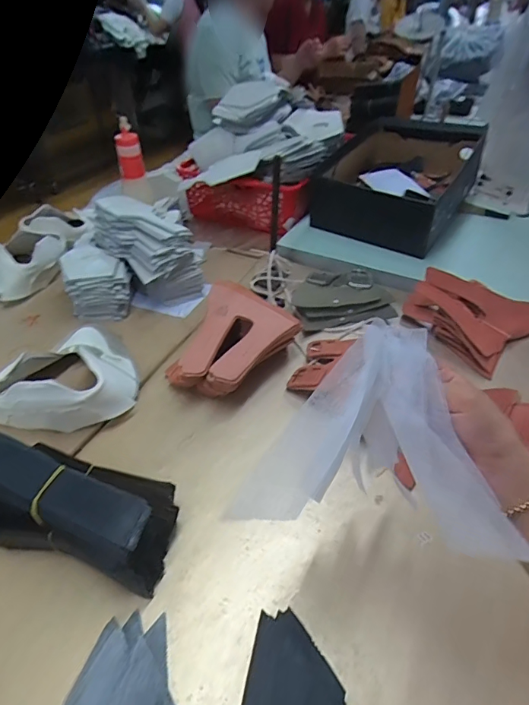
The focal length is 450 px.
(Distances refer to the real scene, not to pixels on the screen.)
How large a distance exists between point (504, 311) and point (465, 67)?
122.4 centimetres

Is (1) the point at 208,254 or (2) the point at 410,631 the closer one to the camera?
(2) the point at 410,631

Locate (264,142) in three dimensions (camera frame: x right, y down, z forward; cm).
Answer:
(0.1, -42.0, 90.7)

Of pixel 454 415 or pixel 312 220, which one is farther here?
pixel 312 220

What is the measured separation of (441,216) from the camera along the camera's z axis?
34.15 inches

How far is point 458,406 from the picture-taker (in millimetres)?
332

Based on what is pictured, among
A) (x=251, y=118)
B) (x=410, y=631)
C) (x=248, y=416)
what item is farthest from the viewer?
(x=251, y=118)

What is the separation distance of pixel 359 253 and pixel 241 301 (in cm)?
33.1

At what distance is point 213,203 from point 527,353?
0.67 m

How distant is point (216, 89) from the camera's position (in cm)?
151.7

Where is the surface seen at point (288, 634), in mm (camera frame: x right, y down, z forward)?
(18, 216, 347)

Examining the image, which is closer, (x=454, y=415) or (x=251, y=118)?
(x=454, y=415)

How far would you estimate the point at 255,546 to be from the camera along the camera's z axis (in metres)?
0.47

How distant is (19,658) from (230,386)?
0.34 m

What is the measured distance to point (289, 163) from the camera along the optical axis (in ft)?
2.83

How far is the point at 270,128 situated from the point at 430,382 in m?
0.75

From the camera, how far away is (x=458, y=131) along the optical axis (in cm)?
93.0

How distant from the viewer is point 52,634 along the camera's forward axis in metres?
0.41

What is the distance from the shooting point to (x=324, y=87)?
5.994 ft

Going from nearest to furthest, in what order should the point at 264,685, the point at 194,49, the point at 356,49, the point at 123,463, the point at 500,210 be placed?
the point at 264,685 → the point at 123,463 → the point at 500,210 → the point at 194,49 → the point at 356,49

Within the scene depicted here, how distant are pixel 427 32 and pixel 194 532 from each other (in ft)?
4.20

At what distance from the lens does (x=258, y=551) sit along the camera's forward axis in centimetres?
46.5

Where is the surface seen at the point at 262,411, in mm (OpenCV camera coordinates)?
(-3, 79, 608)
